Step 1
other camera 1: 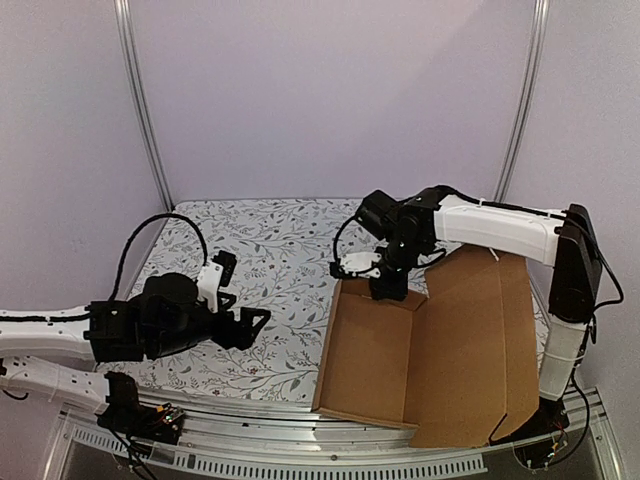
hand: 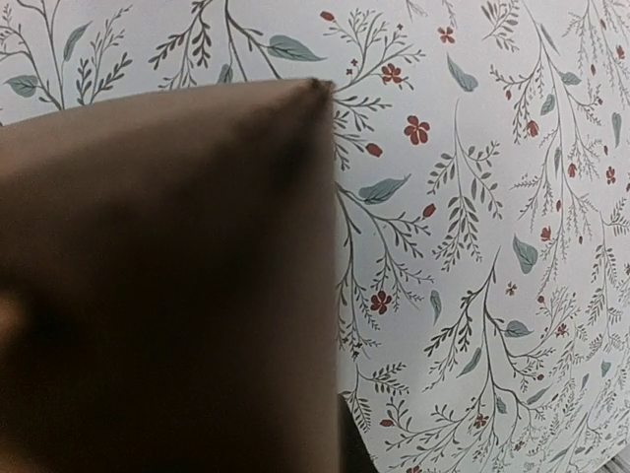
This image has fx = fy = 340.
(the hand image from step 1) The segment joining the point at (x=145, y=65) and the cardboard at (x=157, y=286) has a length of 12.2 cm.
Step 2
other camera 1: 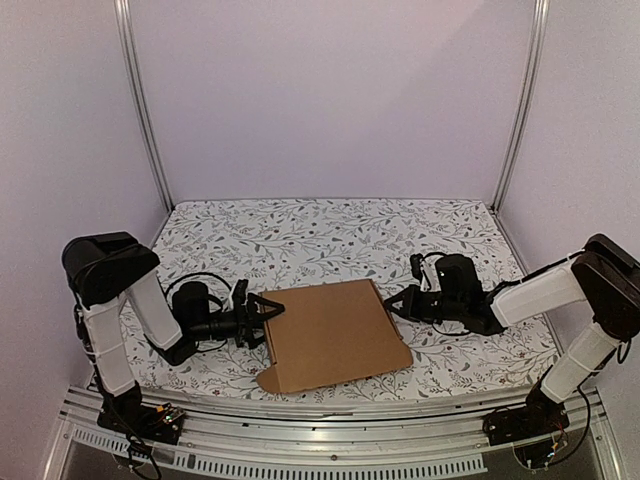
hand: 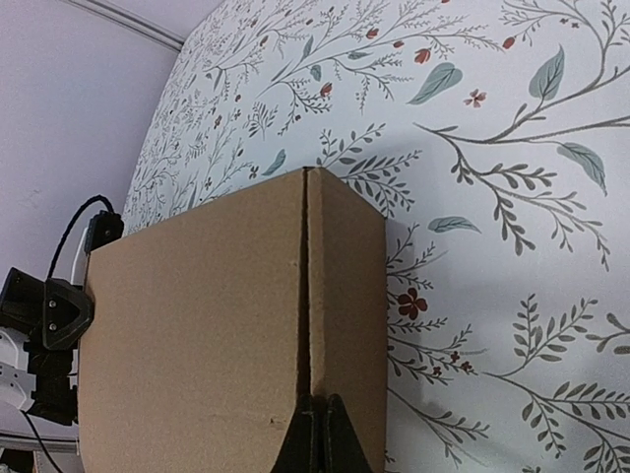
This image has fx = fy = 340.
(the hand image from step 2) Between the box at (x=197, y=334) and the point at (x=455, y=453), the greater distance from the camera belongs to the box at (x=197, y=334).
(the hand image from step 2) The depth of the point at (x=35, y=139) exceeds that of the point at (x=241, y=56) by 14.9 cm.
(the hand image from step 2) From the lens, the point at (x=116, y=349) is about 19.1 cm away.
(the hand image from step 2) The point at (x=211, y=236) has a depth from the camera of 15.1 cm.
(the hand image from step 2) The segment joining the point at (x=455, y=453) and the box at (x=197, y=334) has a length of 12.3 cm.
